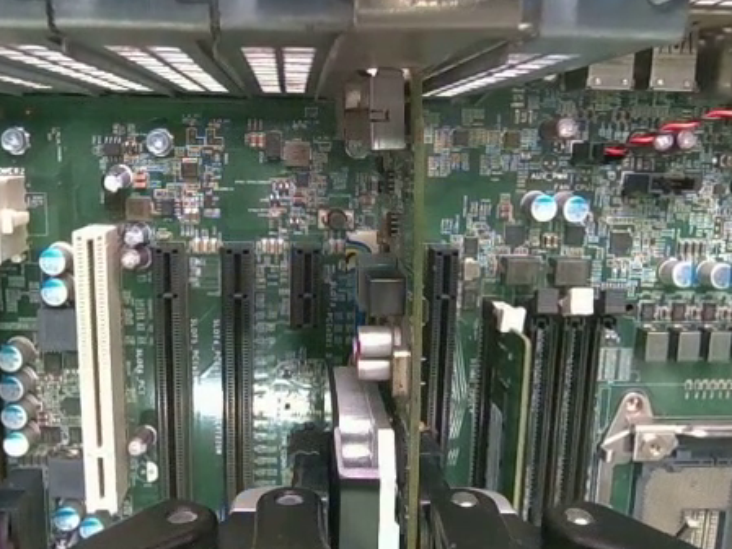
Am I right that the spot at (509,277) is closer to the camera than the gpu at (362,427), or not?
no
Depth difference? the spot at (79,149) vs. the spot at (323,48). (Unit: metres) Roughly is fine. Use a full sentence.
From the camera, the spot at (79,149) is more distant than the spot at (323,48) by 0.09 meters.
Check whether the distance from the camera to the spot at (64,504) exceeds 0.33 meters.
no
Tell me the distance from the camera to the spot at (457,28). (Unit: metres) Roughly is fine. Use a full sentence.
The z-distance from the camera to the spot at (457,28) is 0.08 meters.
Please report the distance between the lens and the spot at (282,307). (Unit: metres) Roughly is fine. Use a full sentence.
From the viewpoint of this photo, the spot at (282,307) is 0.20 meters away.
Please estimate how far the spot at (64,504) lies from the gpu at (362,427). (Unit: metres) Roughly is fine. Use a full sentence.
The estimated distance from the gpu at (362,427) to the spot at (64,504) is 0.12 meters.
